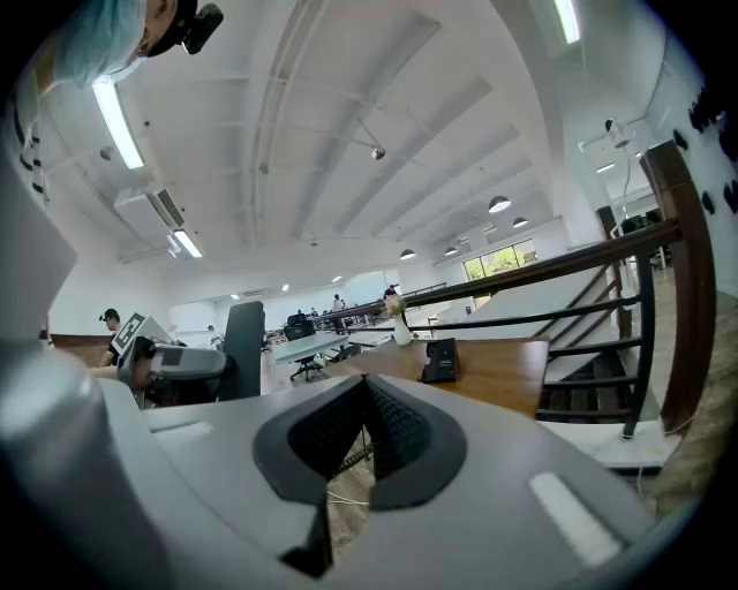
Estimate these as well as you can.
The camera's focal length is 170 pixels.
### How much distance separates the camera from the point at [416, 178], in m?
3.809

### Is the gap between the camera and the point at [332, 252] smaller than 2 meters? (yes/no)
no

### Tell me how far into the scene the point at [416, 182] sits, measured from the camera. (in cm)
398.2

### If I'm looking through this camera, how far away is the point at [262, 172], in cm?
244.6

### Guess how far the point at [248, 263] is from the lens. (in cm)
481.6

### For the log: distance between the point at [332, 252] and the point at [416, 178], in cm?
344.2

